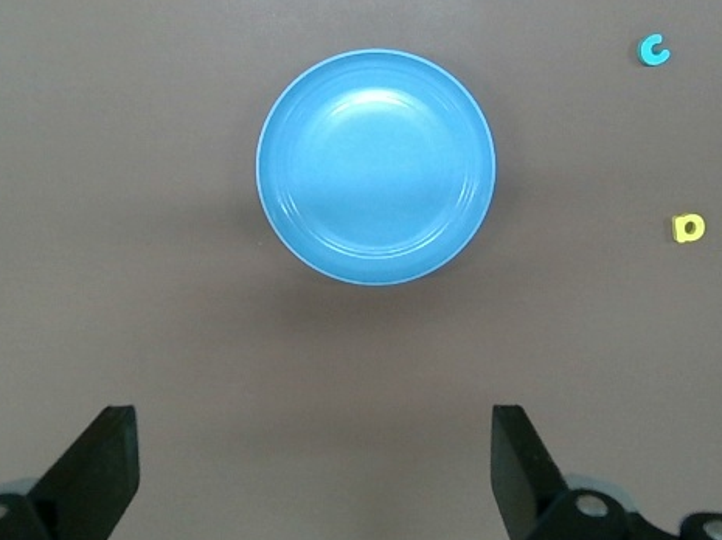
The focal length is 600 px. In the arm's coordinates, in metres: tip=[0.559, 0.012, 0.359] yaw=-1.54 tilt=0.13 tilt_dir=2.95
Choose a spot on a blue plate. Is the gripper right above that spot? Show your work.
Blue plate: at (374, 154)
Going straight down, the gripper lands at: (353, 174)
Error right in the image ≈ 0.019 m
Error up in the image ≈ 0.017 m
Image right, in the arm's axes = (cos(yaw), sin(yaw)) = (cos(-1.54), sin(-1.54)) = (0.031, -1.000)
Image up, in the arm's axes = (-sin(yaw), cos(yaw)) = (1.000, 0.031)
Move = error right × image right + error up × image up = 0.019 × (0.031, -1.000) + 0.017 × (1.000, 0.031) = (0.018, -0.018) m
Goal = tip + move = (0.559, 0.012) + (0.018, -0.018) = (0.577, -0.006) m
Distance to move = √(0.018² + (-0.018)²) = 0.025 m
Lined up (within 0.02 m)? 0.025 ≥ 0.02, so no
